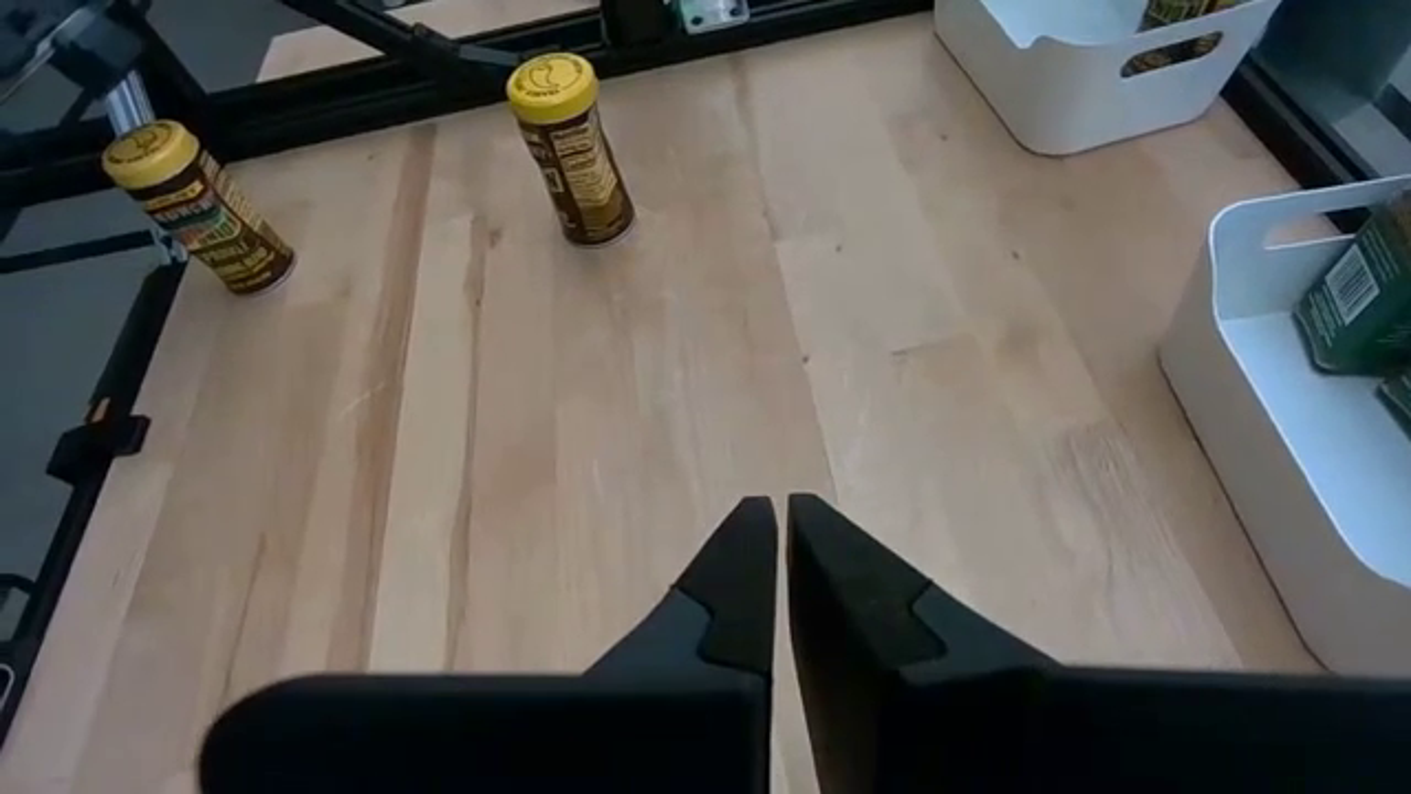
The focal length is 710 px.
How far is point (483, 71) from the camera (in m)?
0.545
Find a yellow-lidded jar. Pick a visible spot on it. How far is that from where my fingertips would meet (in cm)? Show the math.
Where the fingertips would meet: pixel (777, 522), depth: about 10.9 cm
Yellow-lidded jar: pixel (552, 89), depth: about 38.2 cm
Ahead = object depth - fingertip depth = 38.2 - 10.9 = 27.3 cm
Right of the fingertips: about -9.5 cm
Down from the fingertips: about -18.6 cm
Total distance = sqrt(ahead^2 + right^2 + down^2) = sqrt(27.3^2 + (-9.5)^2 + (-18.6)^2) = 34.4 cm
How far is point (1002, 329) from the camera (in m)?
0.385
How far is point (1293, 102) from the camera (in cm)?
41.9
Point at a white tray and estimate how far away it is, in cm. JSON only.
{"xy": [1242, 395], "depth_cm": 29.3}
